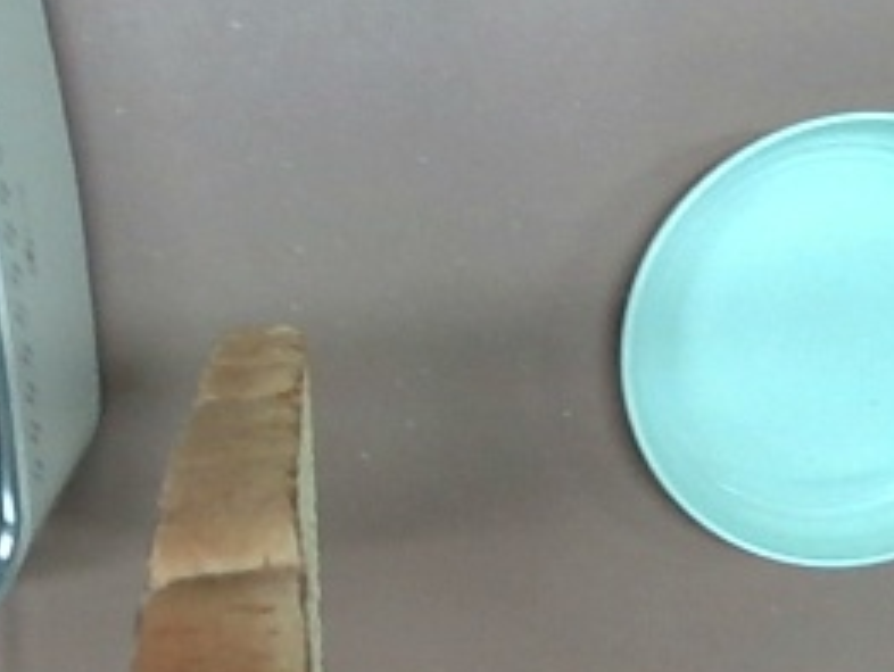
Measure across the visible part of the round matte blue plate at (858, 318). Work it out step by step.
Physical size ≈ 20.0 cm
Opposite edges: (853, 114), (853, 564)
Size in the image = 564 - 114 = 450 px
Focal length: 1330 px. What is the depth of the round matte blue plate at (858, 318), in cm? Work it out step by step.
Distance from the camera = focal length × physical size / size in the image = 1330 × 20.0 / 450 = 59.1 cm
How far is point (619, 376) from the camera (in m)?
0.589
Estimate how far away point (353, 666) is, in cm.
61.8
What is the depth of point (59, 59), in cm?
55.6
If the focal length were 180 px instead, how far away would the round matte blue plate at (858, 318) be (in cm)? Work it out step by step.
Distance from the camera = focal length × physical size / size in the image = 180 × 20.0 / 450 = 8.0 cm
